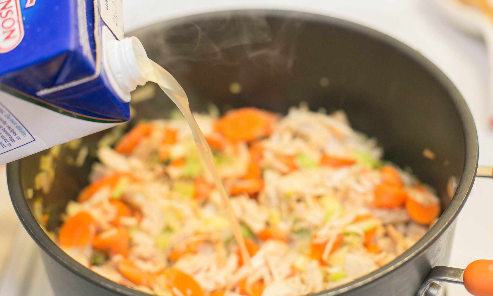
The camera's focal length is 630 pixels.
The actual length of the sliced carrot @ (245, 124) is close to 3 centimeters.
